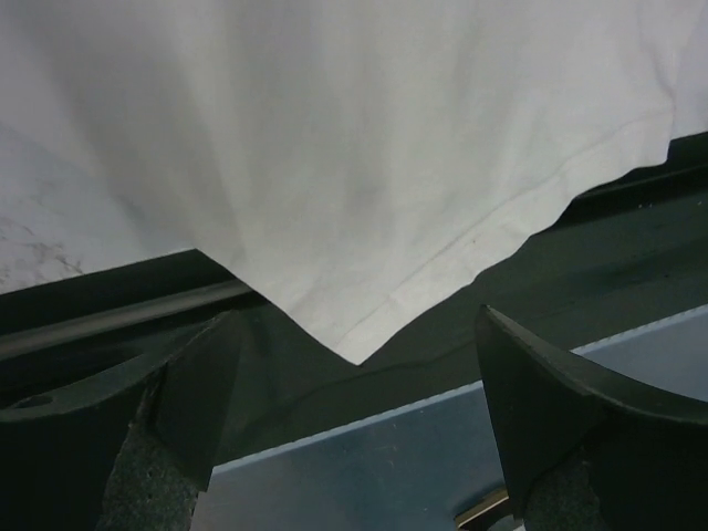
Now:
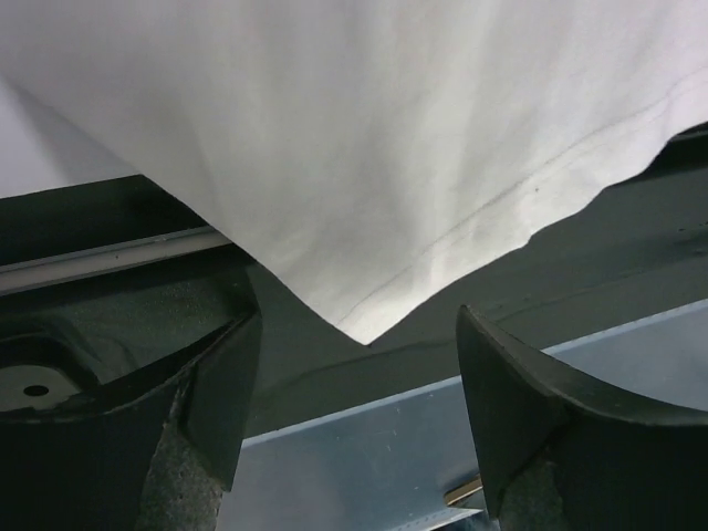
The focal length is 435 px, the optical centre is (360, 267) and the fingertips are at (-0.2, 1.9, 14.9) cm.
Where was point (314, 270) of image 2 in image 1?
[312, 307]
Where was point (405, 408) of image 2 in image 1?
[400, 424]
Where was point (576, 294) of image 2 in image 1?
[531, 319]
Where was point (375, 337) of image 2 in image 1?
[364, 359]
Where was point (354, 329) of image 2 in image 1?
[347, 352]
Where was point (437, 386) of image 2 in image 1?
[427, 402]
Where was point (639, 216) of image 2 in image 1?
[569, 254]
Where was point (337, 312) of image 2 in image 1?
[332, 338]
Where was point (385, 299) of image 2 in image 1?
[368, 328]
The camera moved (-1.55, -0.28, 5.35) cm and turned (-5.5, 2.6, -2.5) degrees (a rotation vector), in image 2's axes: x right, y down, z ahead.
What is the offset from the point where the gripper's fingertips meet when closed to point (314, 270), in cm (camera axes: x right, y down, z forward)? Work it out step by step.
In image 1: (312, 307)
Lens distortion: small
Without the rotation = (312, 307) rotated by (5.5, -2.6, 2.5) degrees = (291, 263)
Disparity in x = 291 - 314 = -23 px
Pixels from centre = 291 - 360 = -69 px
Depth = (focal length * move right - pixels from centre * move ahead) / disparity = (435 * (-1.55) - (-69) * 5.35) / (-23) = (-674.25 - (-369.15)) / (-23) = -305.1 / (-23) = 13.3 cm
Right of the camera = (x - centre x) * depth / focal length = (314 - 360) * 13.3 / 435 = -1.4 cm
Down from the camera = (y - centre y) * depth / focal length = (270 - 267) * 13.3 / 435 = 0.1 cm
From the fingertips = (right, down, depth) - fingertips = (-1.4, 0.1, 13.3) - (-0.2, 1.9, 14.9) = (-1.2, -1.8, -1.6) cm
Is that point where the fingertips would close? no
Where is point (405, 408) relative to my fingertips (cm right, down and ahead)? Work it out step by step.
In image 1: (400, 424)
Lens distortion: small
Without the rotation = (400, 424) rotated by (5.5, -2.6, 2.5) degrees = (374, 379)
Disparity in x = 374 - 405 = -31 px
Pixels from centre = 374 - 360 = 14 px
Depth = (focal length * move right - pixels from centre * move ahead) / disparity = (435 * (-1.55) - 14 * 5.35) / (-31) = (-674.25 - 74.9) / (-31) = -749.15 / (-31) = 24.2 cm
Right of the camera = (x - centre x) * depth / focal length = (405 - 360) * 24.2 / 435 = 2.5 cm
Down from the camera = (y - centre y) * depth / focal length = (408 - 267) * 24.2 / 435 = 7.8 cm
From the fingertips = (right, down, depth) - fingertips = (2.5, 7.8, 24.2) - (-0.2, 1.9, 14.9) = (2.7, 5.9, 9.3) cm
Is that point where the fingertips would close? no
